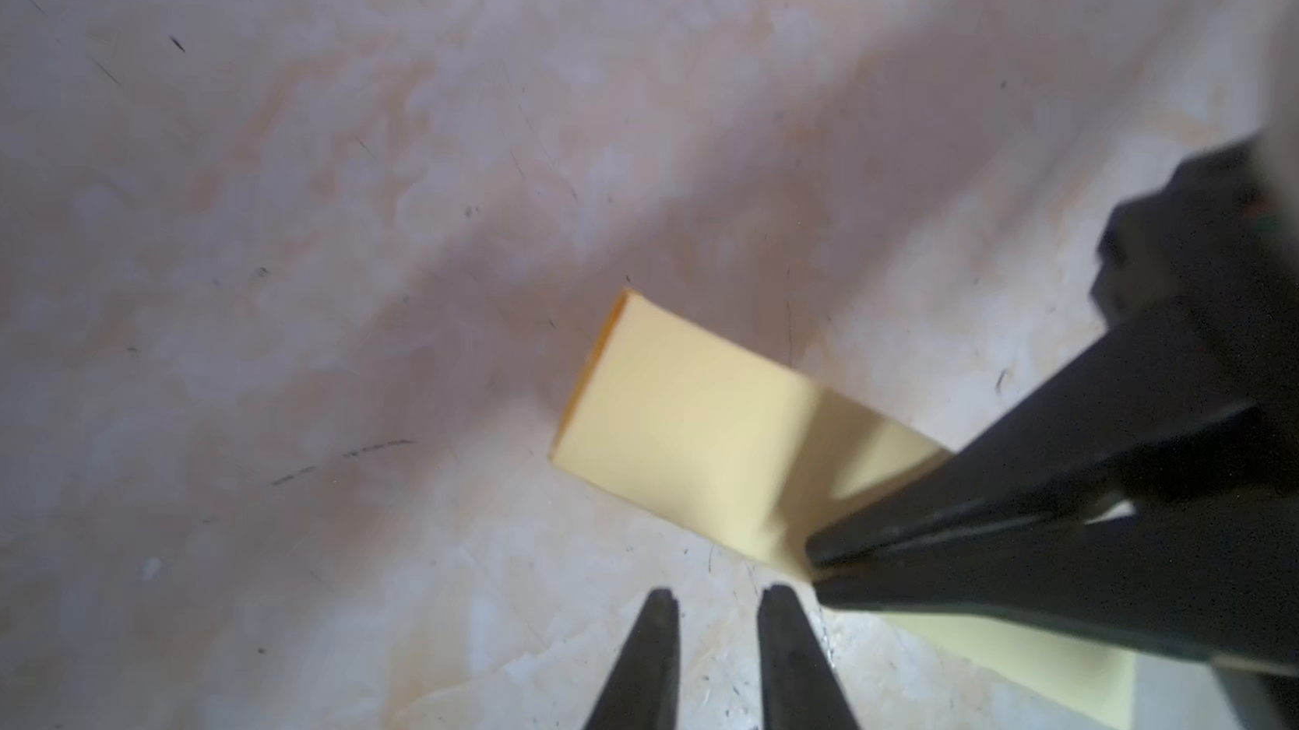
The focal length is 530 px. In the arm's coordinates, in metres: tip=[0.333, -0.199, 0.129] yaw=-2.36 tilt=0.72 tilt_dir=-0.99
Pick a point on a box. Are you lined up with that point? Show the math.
Box: pixel (690, 426)
Going straight down, the gripper lands at: (662, 530)
Offset right in the image ≈ -0.002 m
Offset up in the image ≈ 0.033 m
Image right, in the arm's axes = (cos(yaw), sin(yaw)) = (cos(-2.36), sin(-2.36)) = (-0.710, -0.704)
Image up, in the arm's axes = (-sin(yaw), cos(yaw)) = (0.704, -0.710)
Move = offset right × image right + offset up × image up = -0.002 × (-0.710, -0.704) + 0.033 × (0.704, -0.710) = (0.025, -0.022) m
Target = tip + move = (0.333, -0.199) + (0.025, -0.022) = (0.358, -0.221) m
Length of the move = √(0.025² + (-0.022)²) = 0.033 m
Lined up (within 0.02 m)? 0.033 ≥ 0.02, so no
